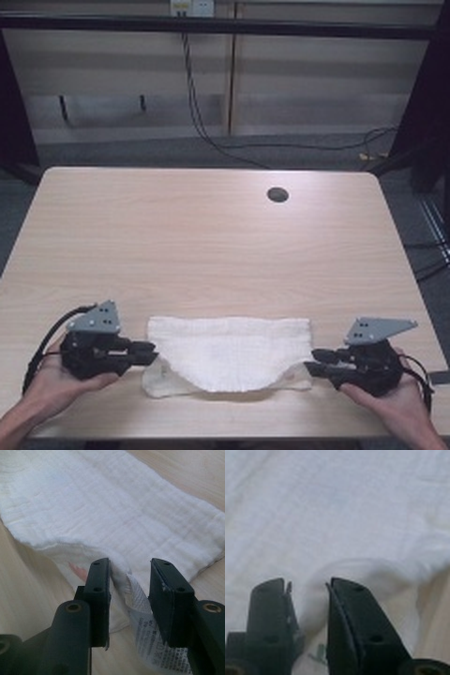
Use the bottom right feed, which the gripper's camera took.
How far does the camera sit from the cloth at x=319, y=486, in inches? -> Roughly 8.2 in.
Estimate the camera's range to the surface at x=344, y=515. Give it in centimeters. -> It's roughly 20.2 cm from the lens.
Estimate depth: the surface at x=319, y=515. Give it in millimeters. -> That's 197 mm.
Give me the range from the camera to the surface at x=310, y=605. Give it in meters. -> About 0.161 m.
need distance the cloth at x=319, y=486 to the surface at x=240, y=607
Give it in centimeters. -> Roughly 8.5 cm in a straight line.
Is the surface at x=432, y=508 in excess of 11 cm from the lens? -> Yes
